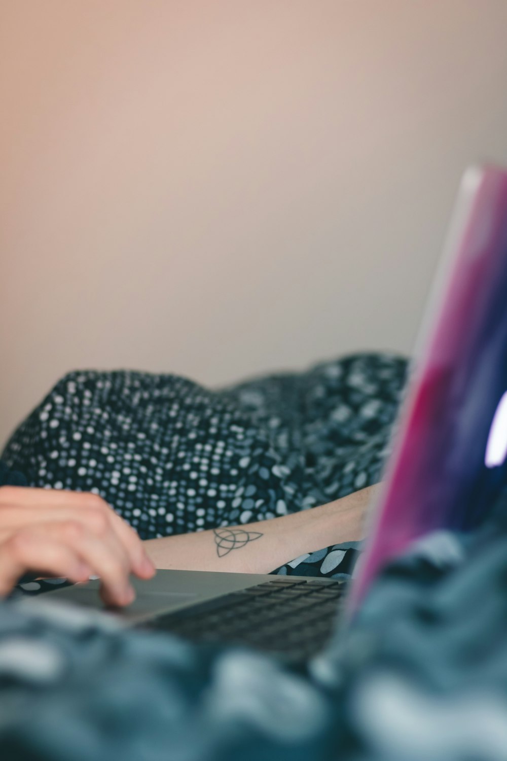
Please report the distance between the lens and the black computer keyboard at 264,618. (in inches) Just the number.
28.9
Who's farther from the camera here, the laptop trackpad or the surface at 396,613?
laptop trackpad
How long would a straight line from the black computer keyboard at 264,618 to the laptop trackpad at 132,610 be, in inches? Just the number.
4.2
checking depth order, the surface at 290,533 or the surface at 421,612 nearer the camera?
surface at 421,612
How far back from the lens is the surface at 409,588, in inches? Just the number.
22.9
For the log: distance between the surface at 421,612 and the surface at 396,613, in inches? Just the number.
0.5
